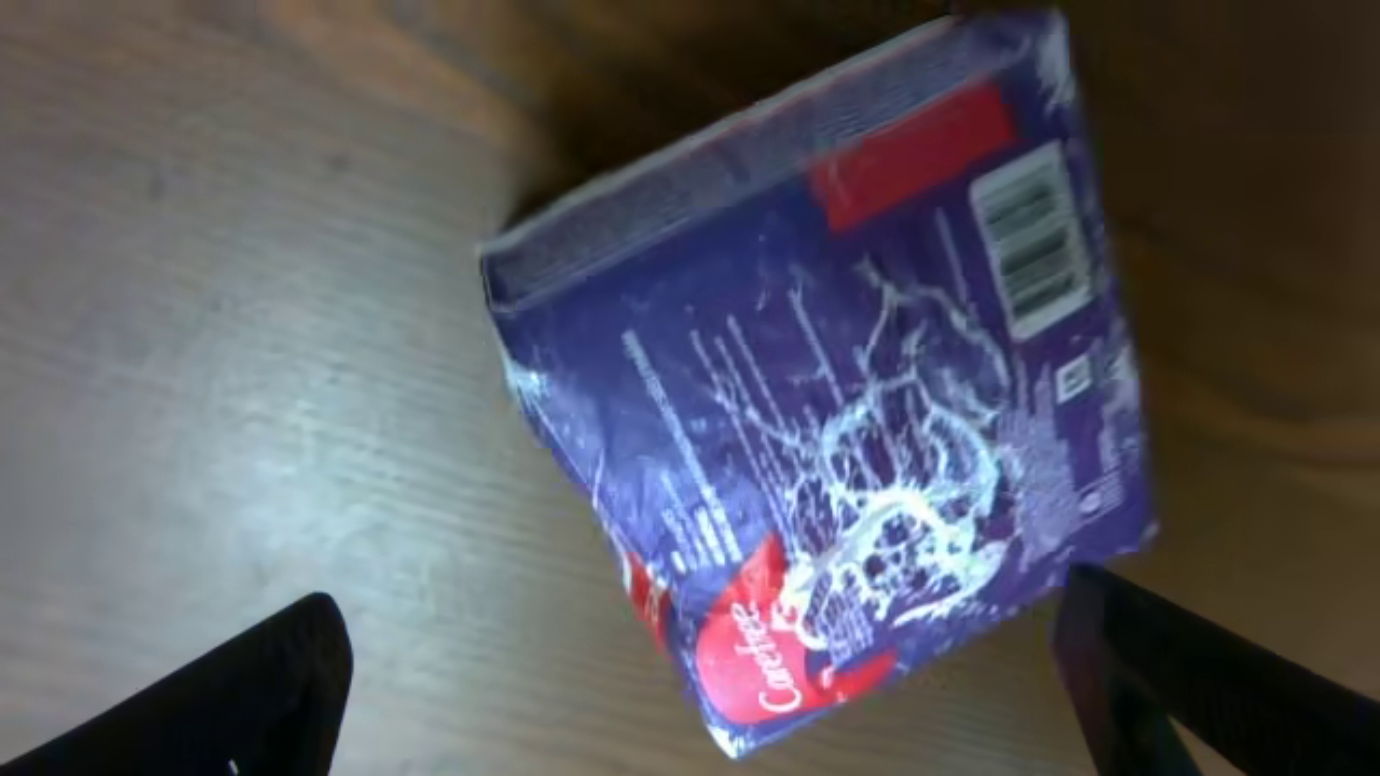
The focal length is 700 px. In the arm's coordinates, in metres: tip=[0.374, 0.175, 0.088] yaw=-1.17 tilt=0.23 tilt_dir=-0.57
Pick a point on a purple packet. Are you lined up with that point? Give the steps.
Purple packet: pixel (839, 410)
Where the gripper would land: (643, 506)
Gap right in the image ≈ 0.037 m
Gap up in the image ≈ 0.018 m
Image right, in the arm's axes = (cos(yaw), sin(yaw)) = (cos(-1.17), sin(-1.17)) = (0.390, -0.921)
Image up, in the arm's axes = (-sin(yaw), cos(yaw)) = (0.921, 0.390)
Move = gap right · image right + gap up · image up = 0.037 · (0.390, -0.921) + 0.018 · (0.921, 0.390) = (0.031, -0.027) m
Goal = tip + move = (0.374, 0.175) + (0.031, -0.027) = (0.405, 0.148) m
Distance to move = √(0.031² + (-0.027)²) = 0.041 m
Lined up (within 0.02 m)? 0.041 ≥ 0.02, so no
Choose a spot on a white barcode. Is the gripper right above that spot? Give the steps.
White barcode: pixel (1031, 244)
Where the gripper would land: (643, 506)
Gap right in the image ≈ 0.074 m
Gap up in the image ≈ 0.048 m
Image right, in the arm's axes = (cos(yaw), sin(yaw)) = (cos(-1.17), sin(-1.17)) = (0.390, -0.921)
Image up, in the arm's axes = (-sin(yaw), cos(yaw)) = (0.921, 0.390)
Move = gap right · image right + gap up · image up = 0.074 · (0.390, -0.921) + 0.048 · (0.921, 0.390) = (0.073, -0.049) m
Goal = tip + move = (0.374, 0.175) + (0.073, -0.049) = (0.447, 0.126) m
Distance to move = √(0.073² + (-0.049)²) = 0.088 m
Lined up (within 0.02 m)? 0.088 ≥ 0.02, so no
